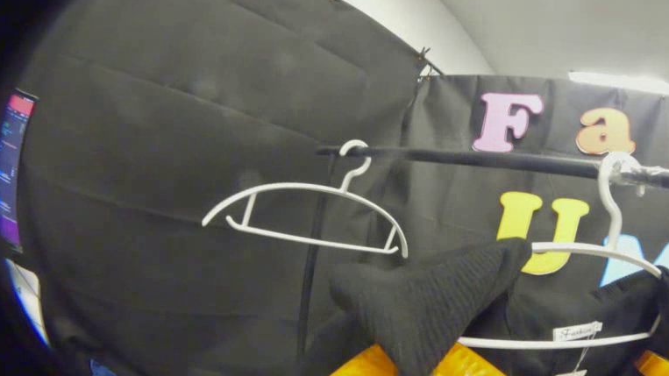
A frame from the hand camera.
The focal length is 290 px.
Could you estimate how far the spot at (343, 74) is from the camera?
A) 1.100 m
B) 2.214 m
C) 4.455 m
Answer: A) 1.100 m
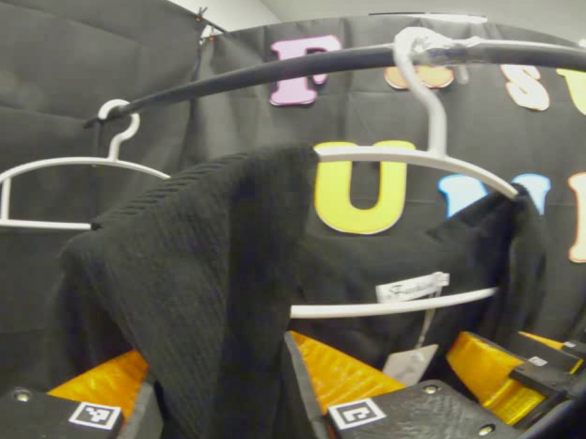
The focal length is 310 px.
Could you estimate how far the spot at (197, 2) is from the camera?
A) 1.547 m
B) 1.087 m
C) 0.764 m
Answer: A) 1.547 m
